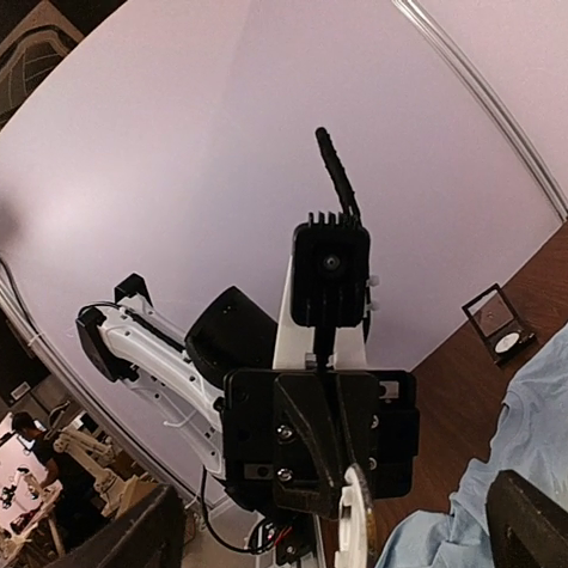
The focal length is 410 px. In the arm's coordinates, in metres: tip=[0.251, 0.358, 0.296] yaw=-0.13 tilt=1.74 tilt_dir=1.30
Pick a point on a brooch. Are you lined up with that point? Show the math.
Brooch: at (354, 526)
Where the gripper would land, going straight down: (364, 525)
Gap right in the image ~ -0.007 m
Gap up in the image ~ 0.007 m
Image right, in the arm's axes = (cos(yaw), sin(yaw)) = (cos(-0.13), sin(-0.13)) = (0.992, -0.130)
Image up, in the arm's axes = (-sin(yaw), cos(yaw)) = (0.130, 0.992)
Move = gap right * image right + gap up * image up = -0.007 * (0.992, -0.130) + 0.007 * (0.130, 0.992) = (-0.006, 0.008) m
Target = tip + move = (0.251, 0.358) + (-0.006, 0.008) = (0.245, 0.366) m
Length of the move = sqrt((-0.006)**2 + 0.008**2) = 0.010 m
Lined up (within 0.02 m)? 0.010 < 0.02, so yes
